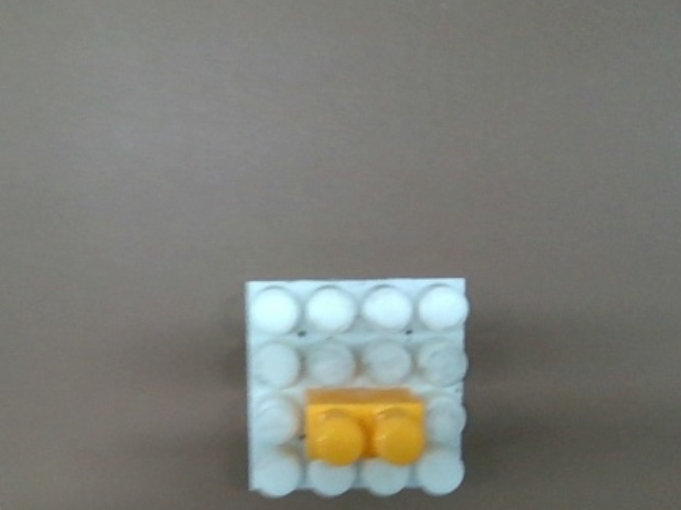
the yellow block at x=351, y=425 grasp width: 3.7 cm
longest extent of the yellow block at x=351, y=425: 6.2 cm
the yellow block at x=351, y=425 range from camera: 33.0 cm
